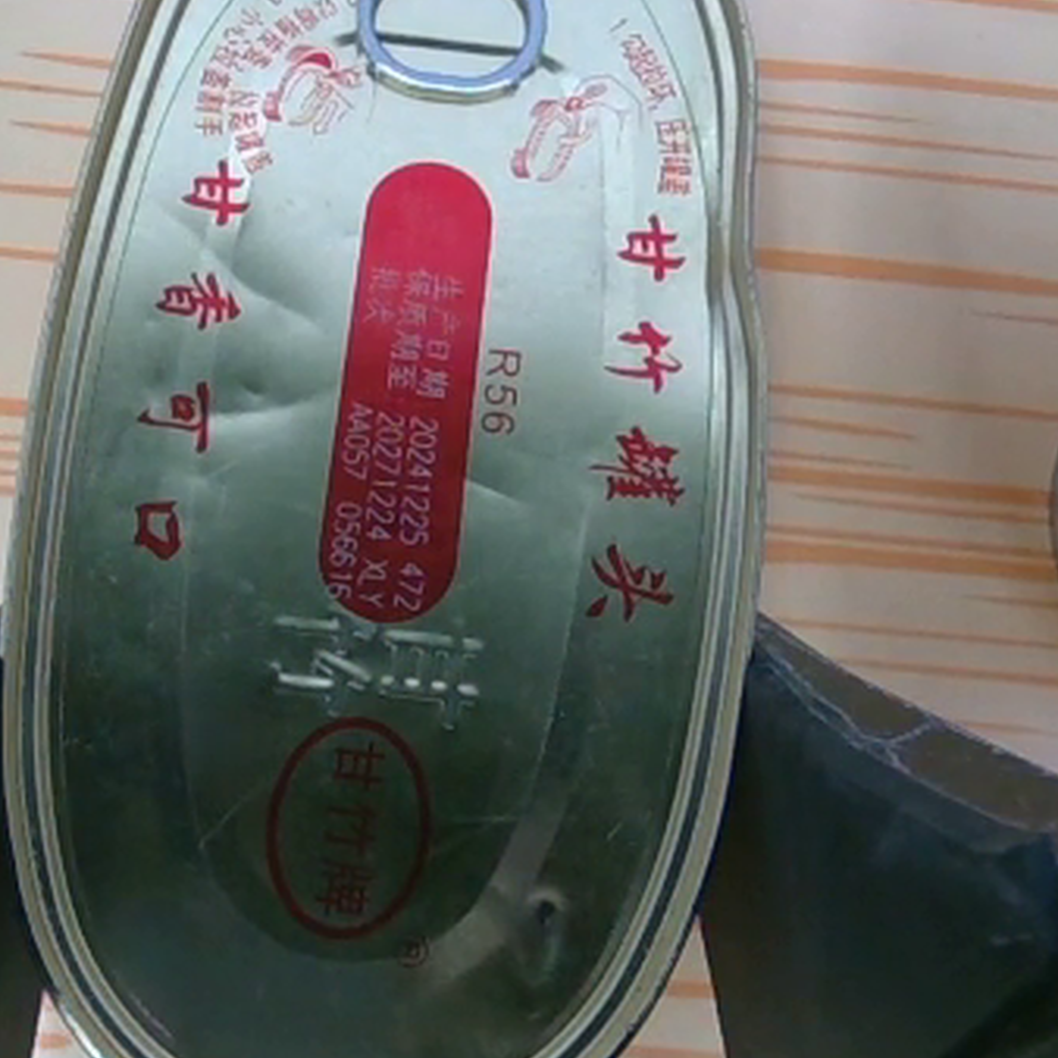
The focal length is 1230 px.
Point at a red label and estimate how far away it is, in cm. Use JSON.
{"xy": [424, 270], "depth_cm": 12.0}
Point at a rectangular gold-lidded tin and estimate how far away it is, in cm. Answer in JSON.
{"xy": [386, 558], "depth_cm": 11.5}
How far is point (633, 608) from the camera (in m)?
0.115
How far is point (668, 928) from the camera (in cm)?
10.9
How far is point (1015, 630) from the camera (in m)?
0.173
